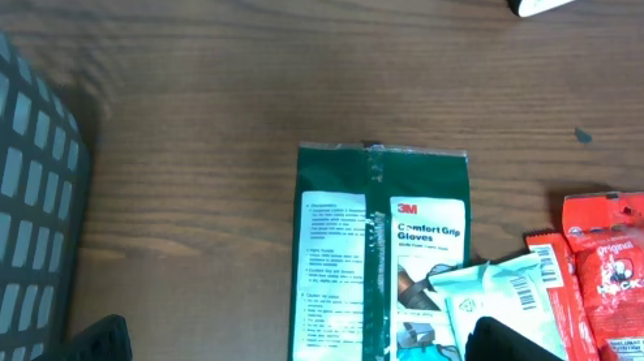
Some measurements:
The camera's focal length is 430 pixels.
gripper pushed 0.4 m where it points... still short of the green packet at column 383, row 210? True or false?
false
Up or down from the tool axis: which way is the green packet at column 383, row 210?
down
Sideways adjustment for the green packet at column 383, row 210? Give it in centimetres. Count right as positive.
+7.0
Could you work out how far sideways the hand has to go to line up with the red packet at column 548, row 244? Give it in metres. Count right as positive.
+0.194
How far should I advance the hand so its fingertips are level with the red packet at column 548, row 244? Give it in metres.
0.201
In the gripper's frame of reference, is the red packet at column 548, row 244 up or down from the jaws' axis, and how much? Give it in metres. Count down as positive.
+0.107
